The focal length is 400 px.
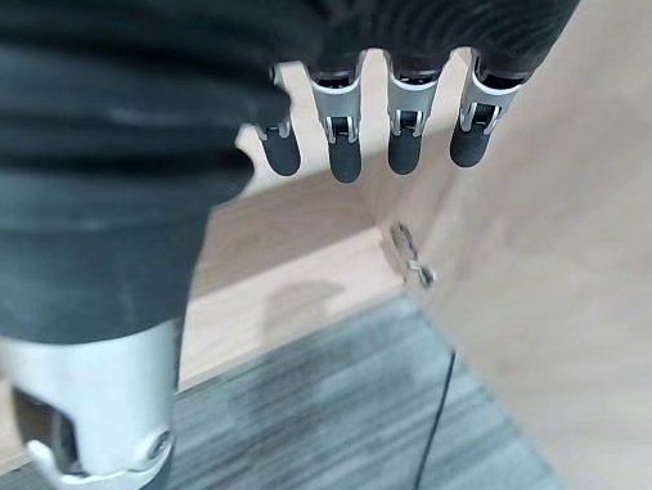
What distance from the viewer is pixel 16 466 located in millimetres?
524

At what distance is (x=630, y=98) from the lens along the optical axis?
22.0 cm

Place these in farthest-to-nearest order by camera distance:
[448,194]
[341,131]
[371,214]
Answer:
[371,214] > [448,194] > [341,131]

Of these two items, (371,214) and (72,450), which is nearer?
(72,450)

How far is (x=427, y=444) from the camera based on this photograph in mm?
610

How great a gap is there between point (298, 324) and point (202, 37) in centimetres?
56.8

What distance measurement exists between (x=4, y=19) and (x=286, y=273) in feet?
1.927

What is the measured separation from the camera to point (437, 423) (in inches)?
24.46

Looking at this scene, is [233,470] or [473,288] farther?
[233,470]

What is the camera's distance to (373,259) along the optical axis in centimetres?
64.3

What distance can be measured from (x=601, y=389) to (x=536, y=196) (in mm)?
199

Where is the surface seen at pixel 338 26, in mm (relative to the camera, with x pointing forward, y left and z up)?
(76, -2, 40)

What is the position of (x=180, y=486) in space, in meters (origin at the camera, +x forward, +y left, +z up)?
(0.574, 0.207, -0.345)

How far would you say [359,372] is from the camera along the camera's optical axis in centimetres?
64.5

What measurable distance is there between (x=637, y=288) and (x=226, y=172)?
1.021ft

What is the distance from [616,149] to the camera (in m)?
0.239

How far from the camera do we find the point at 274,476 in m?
0.584

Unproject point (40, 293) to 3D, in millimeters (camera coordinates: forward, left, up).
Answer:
(75, 52, -9)

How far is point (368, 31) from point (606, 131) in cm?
22.5

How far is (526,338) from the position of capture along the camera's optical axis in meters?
0.417

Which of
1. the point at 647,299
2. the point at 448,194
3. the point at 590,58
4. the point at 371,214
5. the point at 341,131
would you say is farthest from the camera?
the point at 371,214

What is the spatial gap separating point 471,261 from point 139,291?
0.393 meters

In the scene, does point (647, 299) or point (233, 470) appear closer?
point (647, 299)
